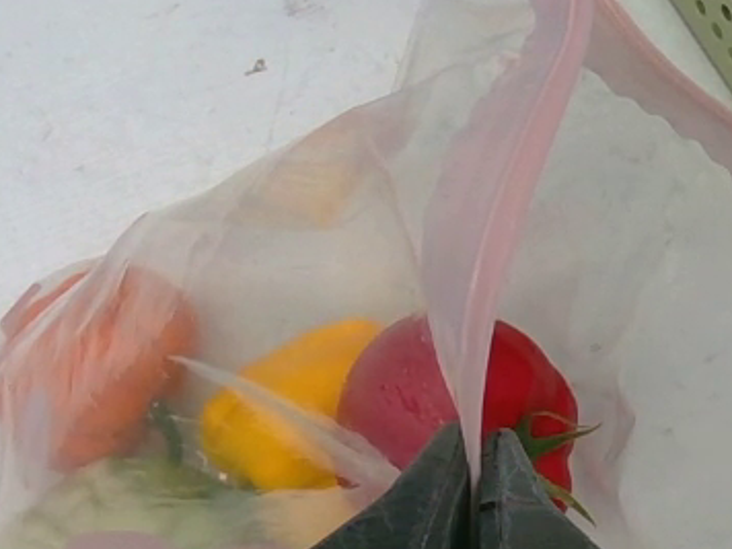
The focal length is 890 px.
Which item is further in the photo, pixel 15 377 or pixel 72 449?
pixel 15 377

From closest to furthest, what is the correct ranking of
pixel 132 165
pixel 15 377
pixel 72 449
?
pixel 72 449 → pixel 15 377 → pixel 132 165

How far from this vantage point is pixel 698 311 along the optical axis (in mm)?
398

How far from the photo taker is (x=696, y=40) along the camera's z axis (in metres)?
0.441

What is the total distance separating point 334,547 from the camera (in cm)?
9.1

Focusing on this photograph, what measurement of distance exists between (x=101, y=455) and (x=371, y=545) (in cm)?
29.5

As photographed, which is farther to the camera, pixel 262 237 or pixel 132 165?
pixel 132 165

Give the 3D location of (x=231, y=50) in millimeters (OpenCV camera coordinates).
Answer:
(-62, -107, 456)

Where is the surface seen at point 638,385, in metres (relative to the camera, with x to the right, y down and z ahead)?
(0.124, 0.050, 0.390)

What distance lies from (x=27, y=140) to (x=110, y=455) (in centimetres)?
16.6

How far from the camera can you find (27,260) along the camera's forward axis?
0.429 meters

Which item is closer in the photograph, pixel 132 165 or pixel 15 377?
pixel 15 377

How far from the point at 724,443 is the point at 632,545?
64 millimetres

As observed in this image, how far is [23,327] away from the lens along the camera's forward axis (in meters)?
0.407

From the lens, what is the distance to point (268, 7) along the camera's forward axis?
0.462 meters

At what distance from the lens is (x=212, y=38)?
45.9 cm

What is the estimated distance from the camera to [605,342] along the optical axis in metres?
0.397

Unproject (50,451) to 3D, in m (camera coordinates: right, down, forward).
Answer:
(-0.122, 0.071, 0.369)

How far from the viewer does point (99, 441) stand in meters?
0.362

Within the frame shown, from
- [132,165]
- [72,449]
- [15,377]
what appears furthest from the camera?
[132,165]

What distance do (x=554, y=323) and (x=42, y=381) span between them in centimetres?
21.7

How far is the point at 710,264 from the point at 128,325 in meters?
0.259

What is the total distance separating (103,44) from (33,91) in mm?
39
